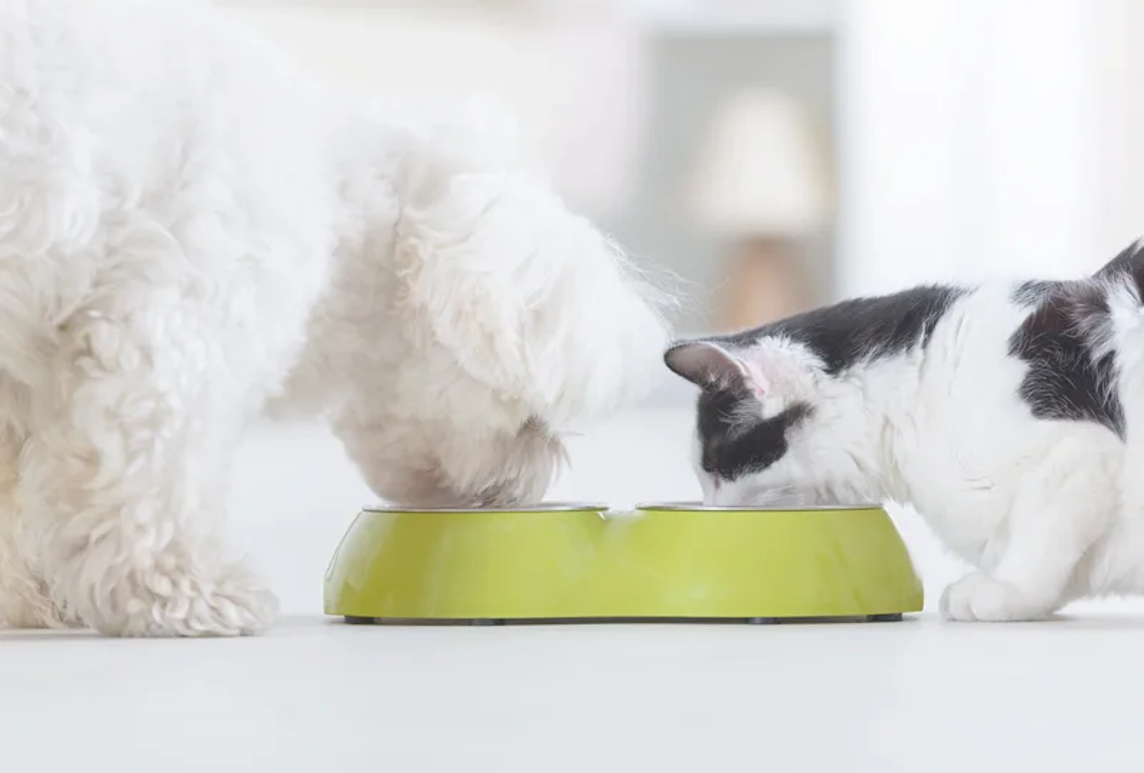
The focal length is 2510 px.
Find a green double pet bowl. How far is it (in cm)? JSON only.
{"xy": [621, 563], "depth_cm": 143.7}
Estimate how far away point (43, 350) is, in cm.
134.5
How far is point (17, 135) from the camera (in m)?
1.299
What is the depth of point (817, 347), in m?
1.575
